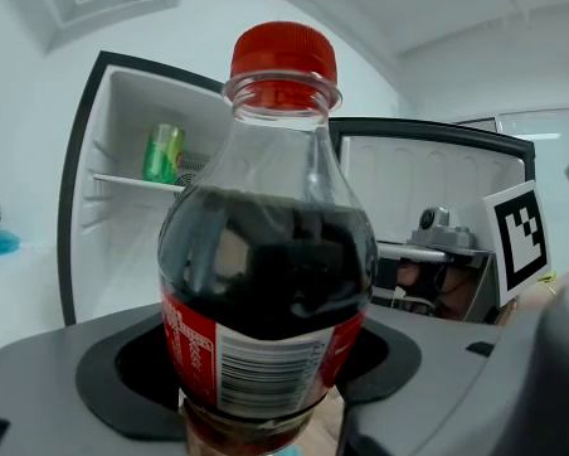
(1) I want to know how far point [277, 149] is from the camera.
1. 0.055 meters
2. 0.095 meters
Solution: 1
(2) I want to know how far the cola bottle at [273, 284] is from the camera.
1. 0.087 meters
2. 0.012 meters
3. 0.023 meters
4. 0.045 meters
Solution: 4
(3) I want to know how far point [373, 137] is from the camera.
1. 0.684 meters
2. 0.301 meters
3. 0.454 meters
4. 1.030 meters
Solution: 2
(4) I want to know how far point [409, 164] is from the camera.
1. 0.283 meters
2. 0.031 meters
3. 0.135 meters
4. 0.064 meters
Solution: 1
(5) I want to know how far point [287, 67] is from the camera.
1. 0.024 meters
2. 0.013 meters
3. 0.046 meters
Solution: 3
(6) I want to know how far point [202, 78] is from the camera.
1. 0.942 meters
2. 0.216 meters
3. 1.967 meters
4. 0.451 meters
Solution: 2
